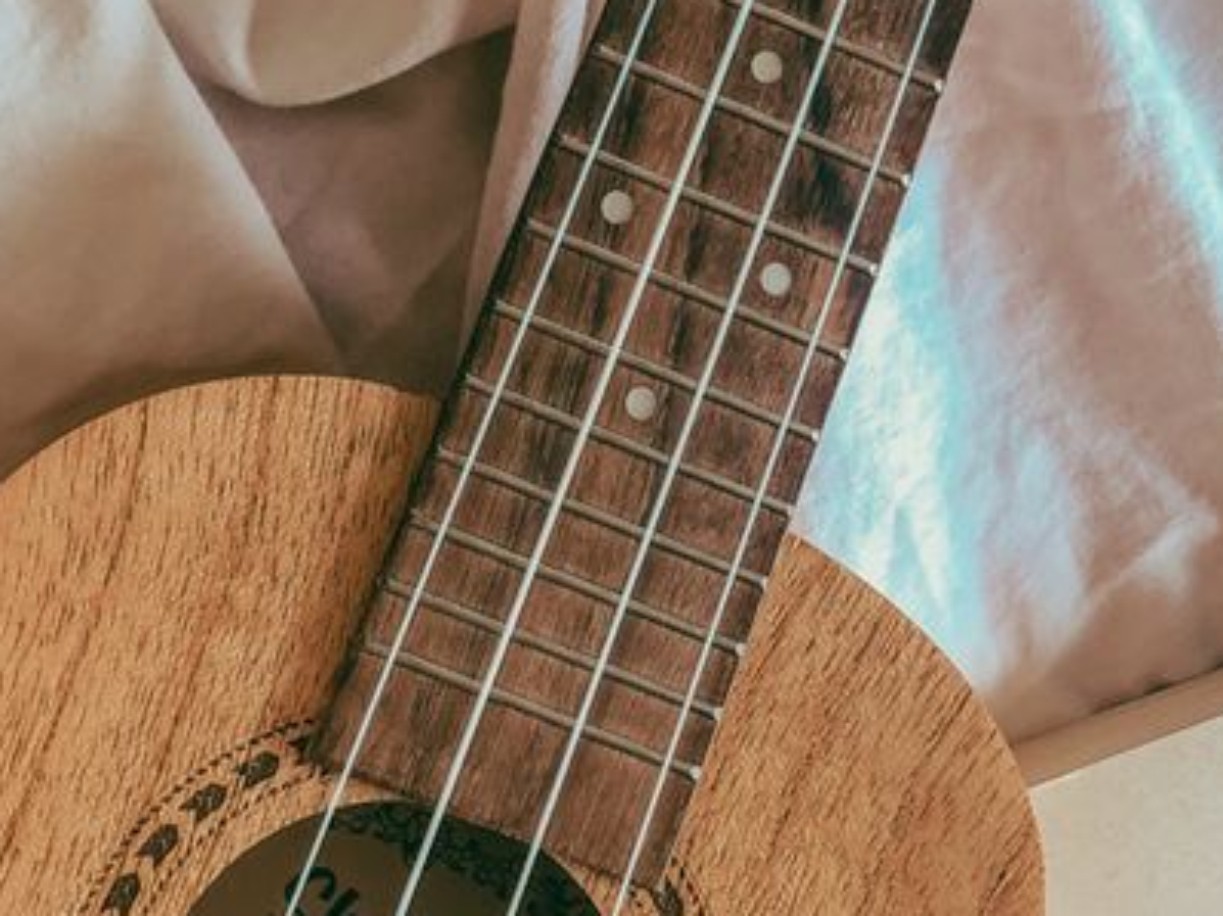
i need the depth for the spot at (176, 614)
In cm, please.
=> 40.1 cm
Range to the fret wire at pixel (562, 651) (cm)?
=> 40.6 cm
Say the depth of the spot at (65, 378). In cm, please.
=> 45.5 cm
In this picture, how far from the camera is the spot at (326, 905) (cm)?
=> 41.1 cm
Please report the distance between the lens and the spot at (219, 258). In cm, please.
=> 45.2 cm
